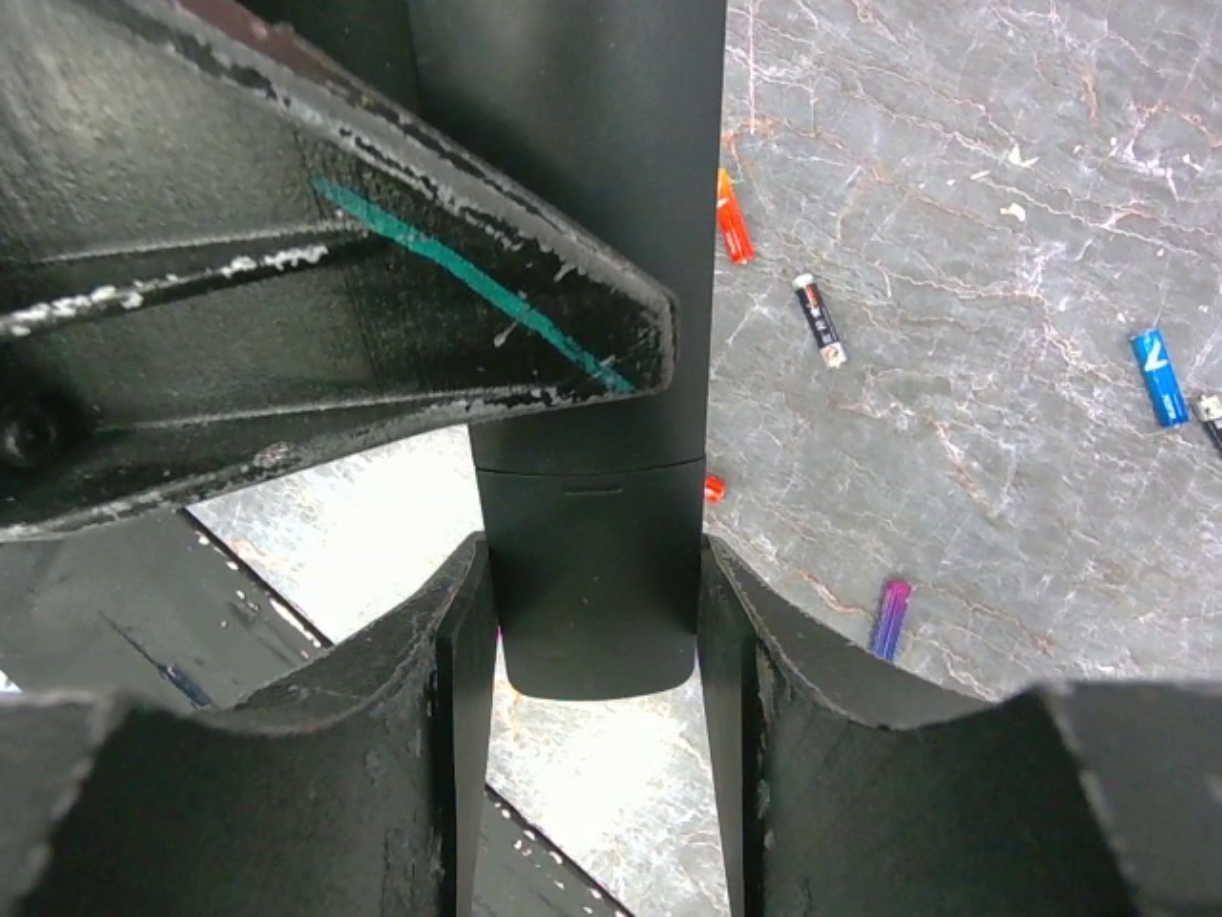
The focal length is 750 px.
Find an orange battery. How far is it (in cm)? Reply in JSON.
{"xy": [736, 214], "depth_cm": 33.0}
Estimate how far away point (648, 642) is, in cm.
14.0
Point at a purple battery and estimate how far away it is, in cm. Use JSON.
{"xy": [892, 619], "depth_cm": 31.9}
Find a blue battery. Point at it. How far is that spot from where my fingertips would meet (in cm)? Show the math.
Where the fingertips would meet: at (596, 551), depth: about 14.9 cm
Blue battery: at (1159, 375), depth: about 31.2 cm
Ahead = object depth - fingertip depth = 31.2 - 14.9 = 16.3 cm
Right of the fingertips: about 23.6 cm
Down from the fingertips: about -5.4 cm
Distance = sqrt(ahead^2 + right^2 + down^2) = sqrt(16.3^2 + 23.6^2 + (-5.4)^2) = 29.2 cm
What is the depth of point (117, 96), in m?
0.06
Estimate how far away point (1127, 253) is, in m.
0.32
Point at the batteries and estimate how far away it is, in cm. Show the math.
Pixel: (820, 318)
Opposite edges: (800, 275), (837, 365)
Size in the image = sqrt((837 - 800)^2 + (365 - 275)^2) = 97 px
True size: about 4.3 cm
Depth = focal length * true size / size in the image = 750 * 4.3 / 97 = 33.2 cm
